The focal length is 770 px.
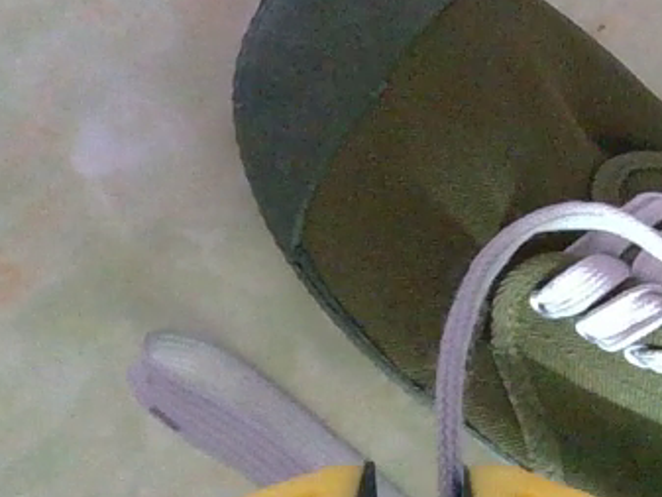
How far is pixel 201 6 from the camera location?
0.737ft

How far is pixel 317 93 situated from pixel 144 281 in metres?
0.07

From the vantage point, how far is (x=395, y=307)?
178 mm

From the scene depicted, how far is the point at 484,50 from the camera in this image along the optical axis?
18.2 cm

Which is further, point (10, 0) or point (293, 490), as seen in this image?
point (10, 0)

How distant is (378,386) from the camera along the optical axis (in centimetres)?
21.5

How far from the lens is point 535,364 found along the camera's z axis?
178mm

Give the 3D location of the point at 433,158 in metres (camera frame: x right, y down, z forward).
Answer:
(0.024, -0.021, 0.181)

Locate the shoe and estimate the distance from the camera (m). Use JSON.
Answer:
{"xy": [450, 138], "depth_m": 0.181}

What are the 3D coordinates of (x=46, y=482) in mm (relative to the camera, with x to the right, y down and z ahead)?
(-73, 61, 211)

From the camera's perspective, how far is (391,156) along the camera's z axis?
0.18m

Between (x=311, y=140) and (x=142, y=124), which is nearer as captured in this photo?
(x=311, y=140)

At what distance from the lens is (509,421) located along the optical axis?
0.591 feet

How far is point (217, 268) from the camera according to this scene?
218mm

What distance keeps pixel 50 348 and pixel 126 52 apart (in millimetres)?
84

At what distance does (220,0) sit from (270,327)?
0.10 m

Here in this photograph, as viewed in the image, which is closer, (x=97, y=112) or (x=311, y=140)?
(x=311, y=140)

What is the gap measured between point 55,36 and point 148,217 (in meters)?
0.06
